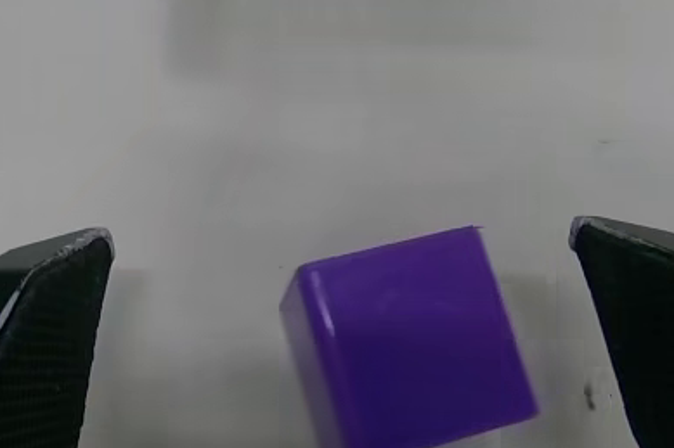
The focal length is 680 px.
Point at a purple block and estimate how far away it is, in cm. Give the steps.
Position in the image: (401, 334)
Opposite edges: (376, 248), (433, 444)
Size in pixels = sqrt((433 - 376)**2 + (444 - 248)**2) = 204 px
True size ~ 2.6 cm
Distance from the camera = focal length * true size / size in pixels = 680 * 2.6 / 204 = 8.7 cm
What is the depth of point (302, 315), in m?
0.09
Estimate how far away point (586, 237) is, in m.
0.10
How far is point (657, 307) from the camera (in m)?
0.08
